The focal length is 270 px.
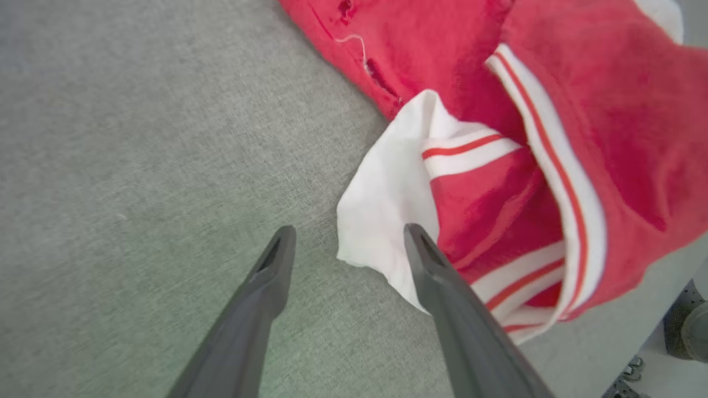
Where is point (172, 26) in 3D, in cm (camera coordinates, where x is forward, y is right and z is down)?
(13.0, -9.0, -8.1)

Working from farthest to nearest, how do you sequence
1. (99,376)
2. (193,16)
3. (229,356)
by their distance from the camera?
1. (193,16)
2. (99,376)
3. (229,356)

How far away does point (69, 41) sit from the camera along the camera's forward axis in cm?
12.0

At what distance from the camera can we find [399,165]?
0.130 m

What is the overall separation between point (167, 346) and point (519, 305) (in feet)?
0.475

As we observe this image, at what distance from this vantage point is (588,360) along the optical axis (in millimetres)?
171

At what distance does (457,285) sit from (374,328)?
7.7 cm

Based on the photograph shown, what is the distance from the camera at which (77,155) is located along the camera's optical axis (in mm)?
112

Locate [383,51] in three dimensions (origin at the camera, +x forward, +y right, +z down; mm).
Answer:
(140, 15, -72)

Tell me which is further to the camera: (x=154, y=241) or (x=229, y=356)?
(x=154, y=241)

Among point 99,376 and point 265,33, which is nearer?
point 99,376

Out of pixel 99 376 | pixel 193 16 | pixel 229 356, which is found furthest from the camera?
pixel 193 16

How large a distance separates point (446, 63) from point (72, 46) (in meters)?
0.180

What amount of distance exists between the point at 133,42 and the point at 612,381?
0.360 metres

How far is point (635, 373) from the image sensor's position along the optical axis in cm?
18.7

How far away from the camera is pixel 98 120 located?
0.116 m

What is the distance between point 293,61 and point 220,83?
0.123ft

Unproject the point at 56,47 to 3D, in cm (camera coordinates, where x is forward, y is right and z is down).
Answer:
(11.8, -14.0, -6.8)

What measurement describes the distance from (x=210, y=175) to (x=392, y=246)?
0.293 ft

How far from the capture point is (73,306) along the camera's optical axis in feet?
0.341

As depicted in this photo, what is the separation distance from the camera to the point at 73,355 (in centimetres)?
10.1

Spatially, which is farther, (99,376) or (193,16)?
(193,16)

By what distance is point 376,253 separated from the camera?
0.423 ft
